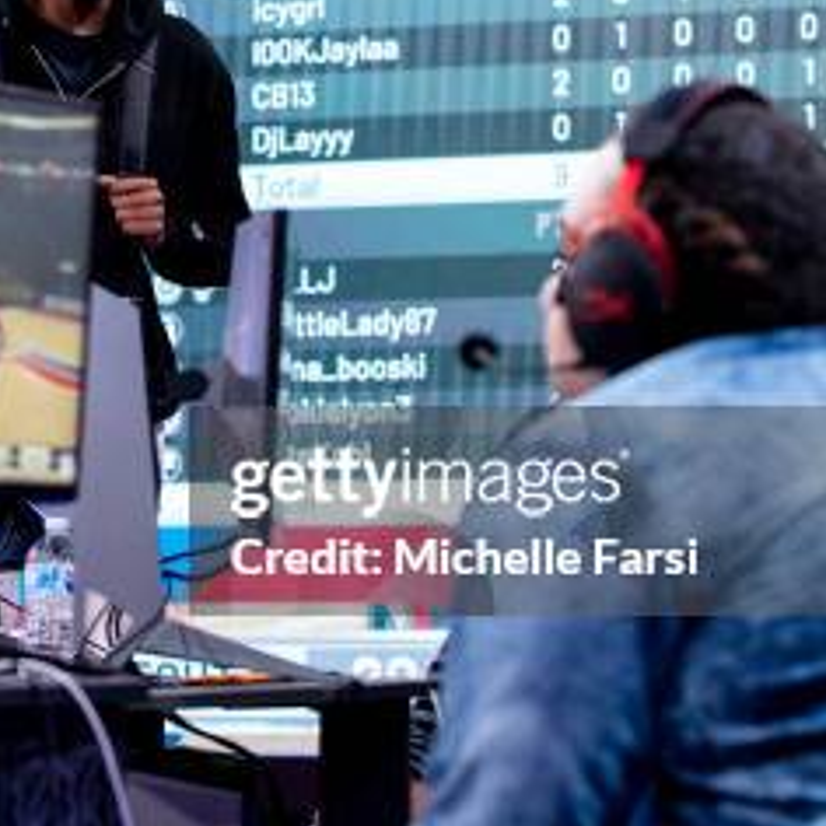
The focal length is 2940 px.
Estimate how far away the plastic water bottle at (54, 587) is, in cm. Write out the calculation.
Edge pixels: (48, 520), (53, 651)
Real size ~ 14.3 cm
Size in the image = sqrt((53 - 48)**2 + (651 - 520)**2) = 131 px
Depth = focal length * real size / size in the image = 2940 * 14.3 / 131 = 320.9 cm
